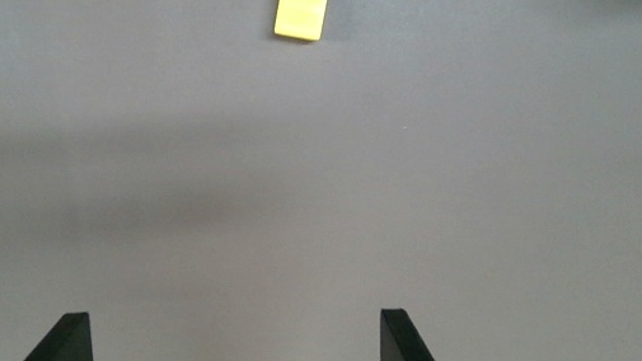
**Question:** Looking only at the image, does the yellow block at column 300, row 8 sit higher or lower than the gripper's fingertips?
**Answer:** The yellow block at column 300, row 8 is higher in the image.

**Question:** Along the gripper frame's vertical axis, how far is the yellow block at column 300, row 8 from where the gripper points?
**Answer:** The yellow block at column 300, row 8 is 157 millimetres up.

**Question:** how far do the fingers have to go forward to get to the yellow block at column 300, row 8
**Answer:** 375 millimetres forward.

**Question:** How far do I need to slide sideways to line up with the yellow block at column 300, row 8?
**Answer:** For the yellow block at column 300, row 8: 48 millimetres right.

